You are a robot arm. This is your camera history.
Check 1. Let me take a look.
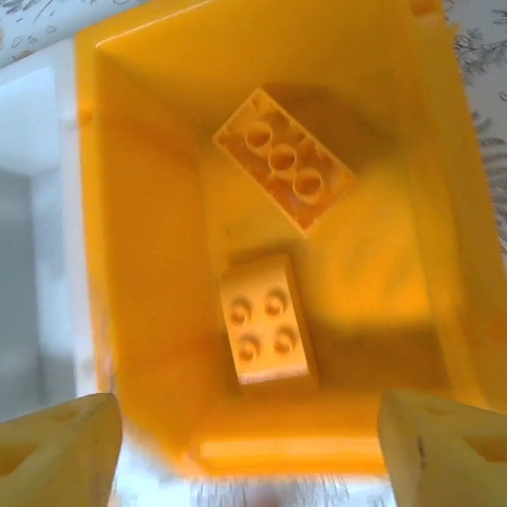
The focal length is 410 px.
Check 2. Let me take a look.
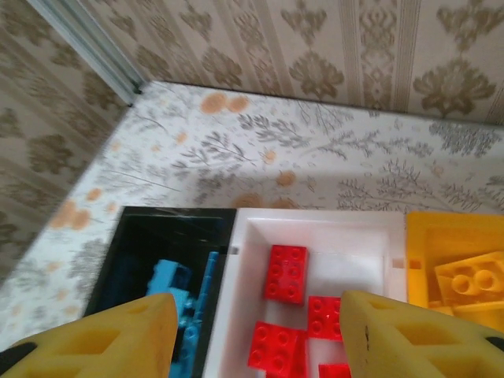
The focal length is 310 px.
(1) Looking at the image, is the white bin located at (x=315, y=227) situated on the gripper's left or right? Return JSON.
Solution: {"answer": "right"}
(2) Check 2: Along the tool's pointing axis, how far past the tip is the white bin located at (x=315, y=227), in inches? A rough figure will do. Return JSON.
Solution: {"answer_in": 5}
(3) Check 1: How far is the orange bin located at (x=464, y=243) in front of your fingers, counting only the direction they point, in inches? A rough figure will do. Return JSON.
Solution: {"answer_in": 1}
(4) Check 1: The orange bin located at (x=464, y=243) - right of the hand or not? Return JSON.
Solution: {"answer": true}
